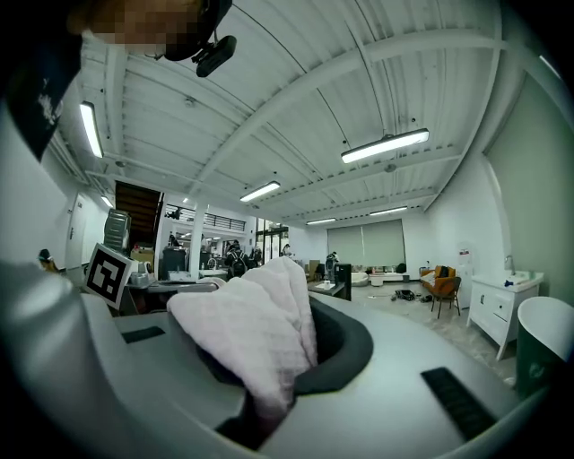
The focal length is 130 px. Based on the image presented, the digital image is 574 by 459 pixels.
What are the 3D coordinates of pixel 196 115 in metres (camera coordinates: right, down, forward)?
(-1.186, -1.428, 1.288)

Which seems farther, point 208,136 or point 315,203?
point 315,203

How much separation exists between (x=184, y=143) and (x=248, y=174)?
1.407 meters

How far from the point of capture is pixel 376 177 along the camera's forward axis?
266.0 centimetres

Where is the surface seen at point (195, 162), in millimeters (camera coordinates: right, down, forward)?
(-1850, -1236, 2272)

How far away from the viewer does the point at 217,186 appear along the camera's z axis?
330.7 centimetres

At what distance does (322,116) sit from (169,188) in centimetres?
383.5

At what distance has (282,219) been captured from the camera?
17.873 ft

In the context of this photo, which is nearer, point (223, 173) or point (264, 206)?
point (223, 173)

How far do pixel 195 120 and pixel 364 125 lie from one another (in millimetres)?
2305

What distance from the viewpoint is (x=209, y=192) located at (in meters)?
3.646

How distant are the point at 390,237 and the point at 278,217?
4413 mm

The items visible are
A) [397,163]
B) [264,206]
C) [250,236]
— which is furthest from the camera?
[250,236]

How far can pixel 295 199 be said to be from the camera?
162.18 inches

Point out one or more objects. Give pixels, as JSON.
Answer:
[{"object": "bunched cloth", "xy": [260, 341]}]

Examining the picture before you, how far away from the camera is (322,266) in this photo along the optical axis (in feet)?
19.447

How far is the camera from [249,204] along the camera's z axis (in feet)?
14.427

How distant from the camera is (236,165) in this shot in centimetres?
248.1
